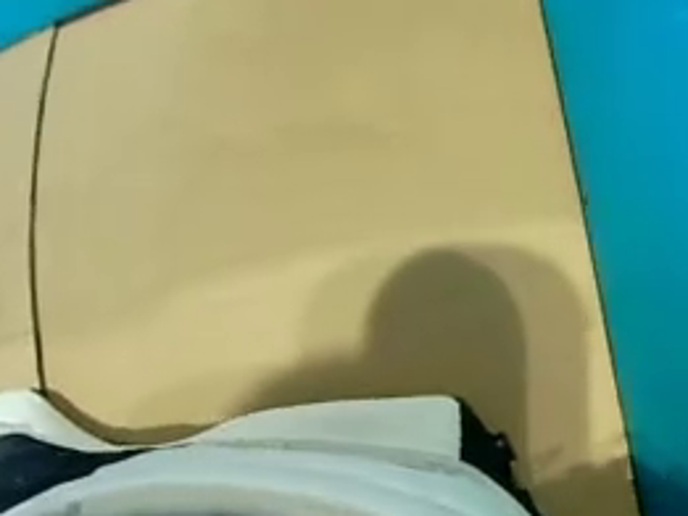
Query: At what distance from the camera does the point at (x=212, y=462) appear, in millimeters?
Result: 92mm
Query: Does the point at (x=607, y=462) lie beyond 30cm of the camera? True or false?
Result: False
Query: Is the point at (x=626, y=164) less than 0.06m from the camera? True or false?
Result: False
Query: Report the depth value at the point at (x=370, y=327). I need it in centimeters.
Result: 17.8cm
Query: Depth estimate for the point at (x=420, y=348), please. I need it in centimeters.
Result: 17.5cm
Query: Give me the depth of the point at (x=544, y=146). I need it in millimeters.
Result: 183mm
